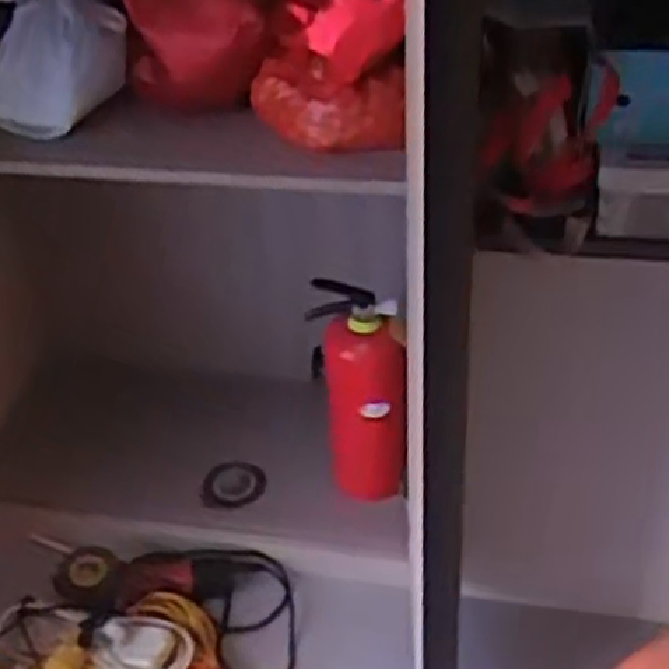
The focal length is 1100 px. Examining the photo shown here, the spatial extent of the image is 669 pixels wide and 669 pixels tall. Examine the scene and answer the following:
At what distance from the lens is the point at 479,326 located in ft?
4.414

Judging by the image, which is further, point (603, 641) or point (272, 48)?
point (603, 641)

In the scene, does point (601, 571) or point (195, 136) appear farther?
point (601, 571)

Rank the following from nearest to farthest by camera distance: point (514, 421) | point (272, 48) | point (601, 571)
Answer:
point (272, 48)
point (514, 421)
point (601, 571)

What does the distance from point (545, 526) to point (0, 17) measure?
99.4cm

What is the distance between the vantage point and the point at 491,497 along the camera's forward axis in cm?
152.5

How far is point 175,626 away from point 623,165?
2.855 ft

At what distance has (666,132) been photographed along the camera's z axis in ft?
4.001

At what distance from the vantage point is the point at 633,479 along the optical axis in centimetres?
152.1

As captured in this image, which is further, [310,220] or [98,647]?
[98,647]

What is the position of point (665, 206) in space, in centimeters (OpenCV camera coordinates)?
(36.0, -14.0, 120.8)

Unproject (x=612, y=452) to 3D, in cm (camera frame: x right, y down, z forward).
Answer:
(37.2, 15.8, 149.2)

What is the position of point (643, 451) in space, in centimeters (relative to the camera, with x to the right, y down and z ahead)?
(41.2, 15.6, 149.0)

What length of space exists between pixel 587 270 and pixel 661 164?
0.144 meters

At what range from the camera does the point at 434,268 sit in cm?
126.8

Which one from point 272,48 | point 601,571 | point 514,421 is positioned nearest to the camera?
point 272,48

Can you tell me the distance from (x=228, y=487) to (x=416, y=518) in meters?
0.341

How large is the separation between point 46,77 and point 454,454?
0.709 metres

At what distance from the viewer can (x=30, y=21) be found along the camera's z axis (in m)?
1.300

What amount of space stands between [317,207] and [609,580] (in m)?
0.715

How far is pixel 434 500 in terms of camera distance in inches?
59.07

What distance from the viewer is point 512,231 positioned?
1.245m

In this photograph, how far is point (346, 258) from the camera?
4.767 ft
